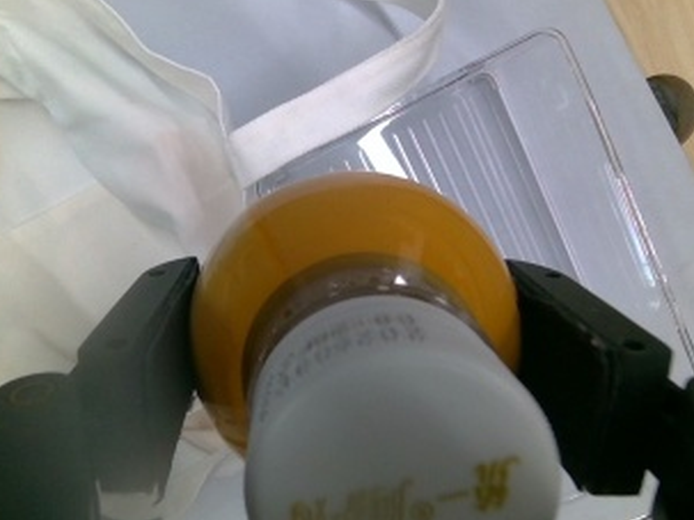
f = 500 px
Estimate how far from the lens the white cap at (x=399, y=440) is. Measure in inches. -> The depth is 2.1 in.
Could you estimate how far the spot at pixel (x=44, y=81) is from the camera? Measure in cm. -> 22.8 cm, roughly.
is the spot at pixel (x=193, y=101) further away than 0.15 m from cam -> Yes
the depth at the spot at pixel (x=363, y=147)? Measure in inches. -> The spot at pixel (x=363, y=147) sits about 12.1 in away.
